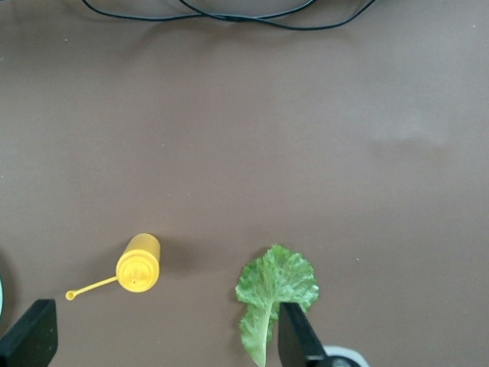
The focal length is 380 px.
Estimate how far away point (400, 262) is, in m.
0.586
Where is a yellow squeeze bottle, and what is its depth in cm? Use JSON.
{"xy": [138, 264], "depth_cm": 41.2}
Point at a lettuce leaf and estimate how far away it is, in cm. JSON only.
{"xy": [279, 276], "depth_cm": 55.8}
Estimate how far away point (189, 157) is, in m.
0.568
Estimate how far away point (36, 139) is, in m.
0.554
